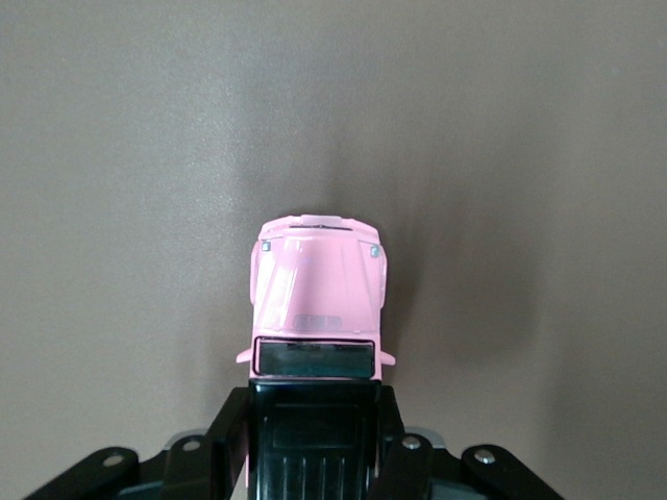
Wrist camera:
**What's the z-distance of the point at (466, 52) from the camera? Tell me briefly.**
About 16.5 centimetres from the camera.

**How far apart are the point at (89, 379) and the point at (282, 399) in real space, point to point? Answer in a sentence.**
That's roughly 10.2 centimetres.

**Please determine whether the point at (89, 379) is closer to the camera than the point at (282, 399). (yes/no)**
No

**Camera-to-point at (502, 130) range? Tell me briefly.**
Somewhere near 17.0 centimetres.

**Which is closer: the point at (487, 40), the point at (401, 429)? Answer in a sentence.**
The point at (401, 429) is closest.

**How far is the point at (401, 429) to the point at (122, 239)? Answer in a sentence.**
They're about 13.2 centimetres apart.

